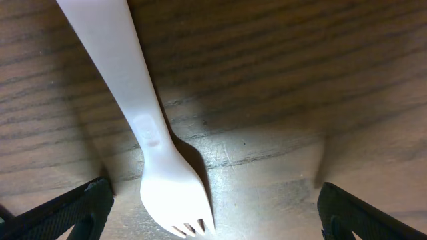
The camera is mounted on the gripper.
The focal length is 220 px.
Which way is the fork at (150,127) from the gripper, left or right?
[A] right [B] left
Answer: B
